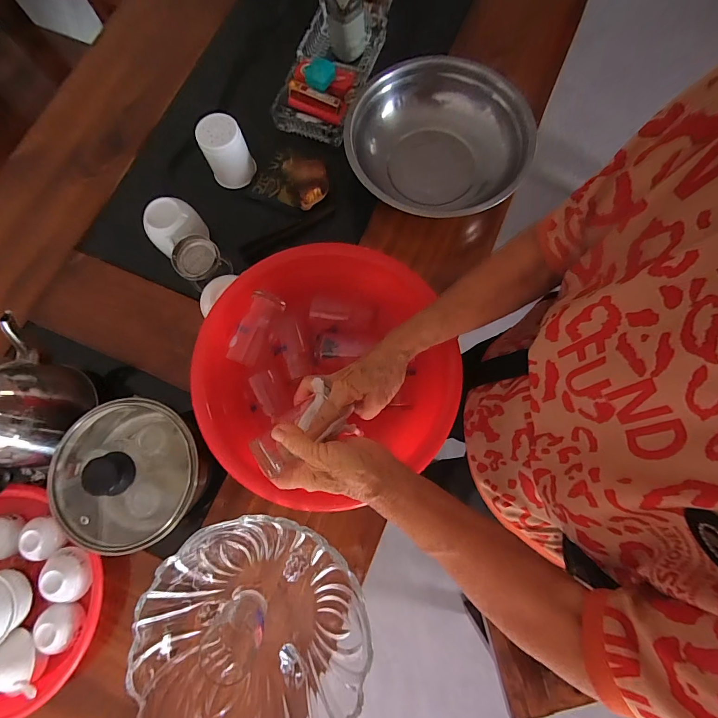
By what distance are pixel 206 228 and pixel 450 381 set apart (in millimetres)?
414

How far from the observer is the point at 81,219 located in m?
0.56

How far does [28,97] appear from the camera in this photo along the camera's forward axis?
1.04 m

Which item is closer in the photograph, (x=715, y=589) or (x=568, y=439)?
(x=715, y=589)

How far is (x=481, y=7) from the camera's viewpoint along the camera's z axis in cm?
65.8

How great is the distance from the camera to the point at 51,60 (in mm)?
1059

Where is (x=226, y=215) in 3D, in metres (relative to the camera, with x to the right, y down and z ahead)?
(-0.205, -0.221, 0.568)

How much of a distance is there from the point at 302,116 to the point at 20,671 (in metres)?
0.81

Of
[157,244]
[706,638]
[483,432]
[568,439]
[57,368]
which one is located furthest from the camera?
[157,244]

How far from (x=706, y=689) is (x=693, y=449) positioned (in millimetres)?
119

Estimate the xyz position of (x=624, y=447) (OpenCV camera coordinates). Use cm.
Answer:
(18.1, 6.1, 25.1)

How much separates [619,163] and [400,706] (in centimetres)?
140.7

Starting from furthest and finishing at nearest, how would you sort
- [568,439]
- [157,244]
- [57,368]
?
[157,244]
[57,368]
[568,439]

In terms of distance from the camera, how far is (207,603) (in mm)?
422

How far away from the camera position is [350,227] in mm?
570

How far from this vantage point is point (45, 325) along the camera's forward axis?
1.763ft

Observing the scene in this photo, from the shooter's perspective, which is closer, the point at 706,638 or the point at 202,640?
the point at 706,638

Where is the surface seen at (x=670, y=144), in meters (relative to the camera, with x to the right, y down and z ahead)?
(0.199, -0.137, 0.235)

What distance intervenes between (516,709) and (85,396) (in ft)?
3.09

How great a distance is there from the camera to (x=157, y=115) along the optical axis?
0.65m

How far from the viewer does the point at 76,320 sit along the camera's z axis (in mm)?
536

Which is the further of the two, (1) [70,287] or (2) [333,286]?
(1) [70,287]

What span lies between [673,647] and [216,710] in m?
0.42
